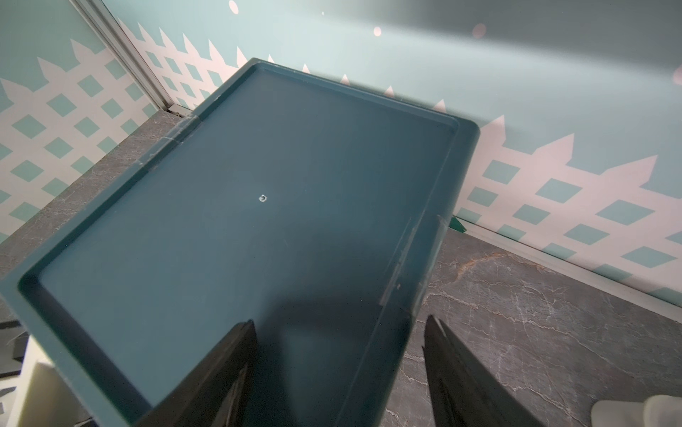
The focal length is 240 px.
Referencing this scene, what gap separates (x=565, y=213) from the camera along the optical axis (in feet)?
0.945

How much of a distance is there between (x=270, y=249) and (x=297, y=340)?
0.041 metres

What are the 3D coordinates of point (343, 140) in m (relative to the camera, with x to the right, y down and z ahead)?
(0.005, -0.038, 0.149)

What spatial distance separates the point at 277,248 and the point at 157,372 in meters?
0.066

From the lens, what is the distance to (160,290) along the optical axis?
11.4 centimetres

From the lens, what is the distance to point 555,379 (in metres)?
0.260

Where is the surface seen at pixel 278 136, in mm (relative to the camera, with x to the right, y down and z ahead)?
(-38, -43, 157)

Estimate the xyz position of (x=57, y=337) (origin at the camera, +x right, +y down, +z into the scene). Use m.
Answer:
(-0.120, 0.053, 0.103)

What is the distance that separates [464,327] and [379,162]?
257mm

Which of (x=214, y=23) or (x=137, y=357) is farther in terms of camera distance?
(x=214, y=23)

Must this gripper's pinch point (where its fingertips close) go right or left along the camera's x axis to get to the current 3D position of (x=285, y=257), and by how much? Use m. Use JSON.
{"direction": "left", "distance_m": 0.025}

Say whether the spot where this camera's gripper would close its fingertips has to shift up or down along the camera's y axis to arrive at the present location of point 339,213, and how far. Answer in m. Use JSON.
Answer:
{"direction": "up", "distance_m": 0.047}

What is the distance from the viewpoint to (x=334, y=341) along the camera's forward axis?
0.315ft

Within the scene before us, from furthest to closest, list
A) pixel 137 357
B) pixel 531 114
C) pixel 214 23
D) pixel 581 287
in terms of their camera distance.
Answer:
1. pixel 214 23
2. pixel 581 287
3. pixel 531 114
4. pixel 137 357

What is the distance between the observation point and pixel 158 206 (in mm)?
139

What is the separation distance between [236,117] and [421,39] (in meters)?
0.190

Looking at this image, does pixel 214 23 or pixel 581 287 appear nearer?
pixel 581 287

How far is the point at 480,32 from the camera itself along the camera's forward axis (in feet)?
0.677

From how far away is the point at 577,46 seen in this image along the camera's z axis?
0.600 feet

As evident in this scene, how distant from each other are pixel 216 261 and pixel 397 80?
0.257 metres

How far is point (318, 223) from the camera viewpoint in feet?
0.404

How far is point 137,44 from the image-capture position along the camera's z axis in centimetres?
48.2

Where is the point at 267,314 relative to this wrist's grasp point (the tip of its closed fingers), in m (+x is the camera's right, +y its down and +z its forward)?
(-0.030, -0.007, 0.009)

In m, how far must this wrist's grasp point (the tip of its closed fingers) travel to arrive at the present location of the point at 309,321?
0.014

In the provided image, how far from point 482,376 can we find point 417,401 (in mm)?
253

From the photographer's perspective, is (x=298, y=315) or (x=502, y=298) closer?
(x=298, y=315)

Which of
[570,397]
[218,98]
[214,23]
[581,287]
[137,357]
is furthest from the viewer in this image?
[214,23]
